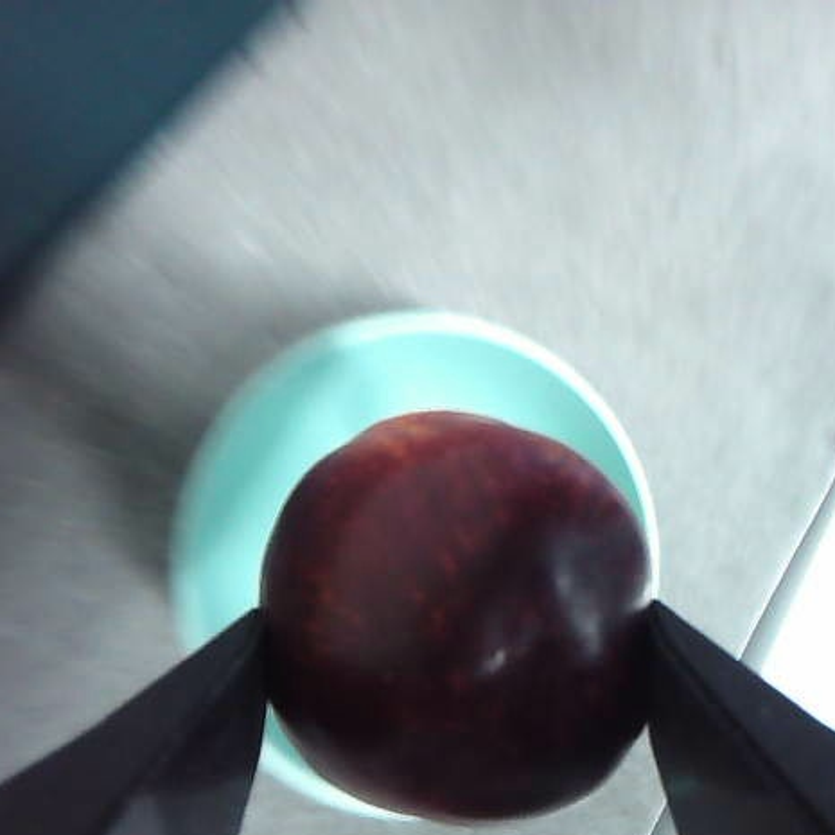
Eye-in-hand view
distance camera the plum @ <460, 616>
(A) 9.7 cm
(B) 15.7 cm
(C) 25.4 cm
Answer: A
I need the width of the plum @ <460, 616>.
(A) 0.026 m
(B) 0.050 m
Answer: B
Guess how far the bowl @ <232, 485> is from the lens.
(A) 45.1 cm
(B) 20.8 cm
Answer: B
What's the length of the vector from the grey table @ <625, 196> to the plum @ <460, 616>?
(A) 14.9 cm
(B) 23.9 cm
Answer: B
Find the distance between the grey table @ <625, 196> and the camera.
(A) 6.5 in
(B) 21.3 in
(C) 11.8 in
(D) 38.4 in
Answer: C
